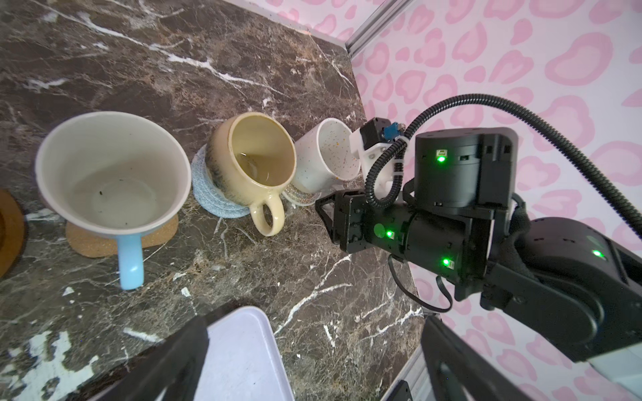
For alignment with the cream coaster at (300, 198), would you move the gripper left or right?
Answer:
Left
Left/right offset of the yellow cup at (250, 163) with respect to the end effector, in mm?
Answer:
Left: 88 mm
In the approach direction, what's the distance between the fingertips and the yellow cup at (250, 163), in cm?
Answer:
About 25.9 cm
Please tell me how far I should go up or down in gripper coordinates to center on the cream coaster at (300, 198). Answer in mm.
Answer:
Down: 81 mm
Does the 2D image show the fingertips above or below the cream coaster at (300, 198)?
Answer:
Below
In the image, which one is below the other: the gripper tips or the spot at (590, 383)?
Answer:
The spot at (590, 383)
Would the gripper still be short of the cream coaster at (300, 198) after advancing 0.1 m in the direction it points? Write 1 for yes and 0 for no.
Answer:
1
